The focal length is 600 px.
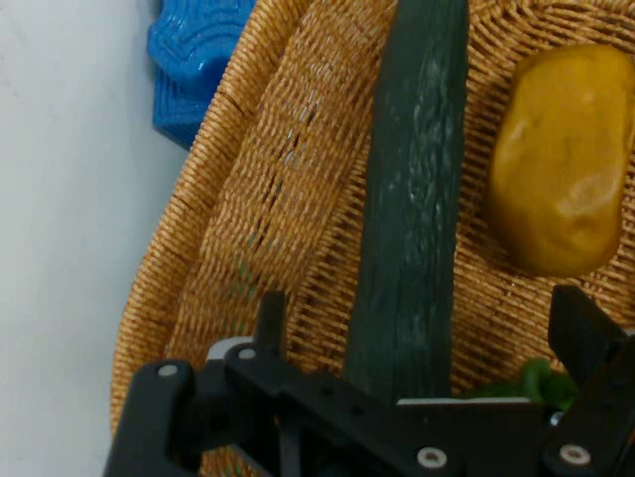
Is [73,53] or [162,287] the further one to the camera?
[73,53]

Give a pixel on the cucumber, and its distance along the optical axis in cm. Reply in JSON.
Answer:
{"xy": [412, 218], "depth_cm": 21.0}

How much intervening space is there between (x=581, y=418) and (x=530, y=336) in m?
0.173

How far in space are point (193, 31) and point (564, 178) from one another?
324 mm

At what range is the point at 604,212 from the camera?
0.747 ft

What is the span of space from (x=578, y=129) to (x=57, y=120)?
0.322 meters

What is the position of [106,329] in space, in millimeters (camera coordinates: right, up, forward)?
(-155, -67, 444)

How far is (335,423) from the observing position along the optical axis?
10.5cm

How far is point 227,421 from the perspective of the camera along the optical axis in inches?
5.24

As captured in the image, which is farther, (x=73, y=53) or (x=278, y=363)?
(x=73, y=53)

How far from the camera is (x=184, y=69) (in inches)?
18.12

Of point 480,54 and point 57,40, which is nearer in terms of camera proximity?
point 480,54

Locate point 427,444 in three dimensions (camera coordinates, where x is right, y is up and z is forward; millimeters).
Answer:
(18, -33, 98)

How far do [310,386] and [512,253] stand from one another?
6.41 inches

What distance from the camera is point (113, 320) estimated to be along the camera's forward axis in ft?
1.478

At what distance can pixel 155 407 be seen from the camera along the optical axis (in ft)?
0.376

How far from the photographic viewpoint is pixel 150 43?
46.9 centimetres

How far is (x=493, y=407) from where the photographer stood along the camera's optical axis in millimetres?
118
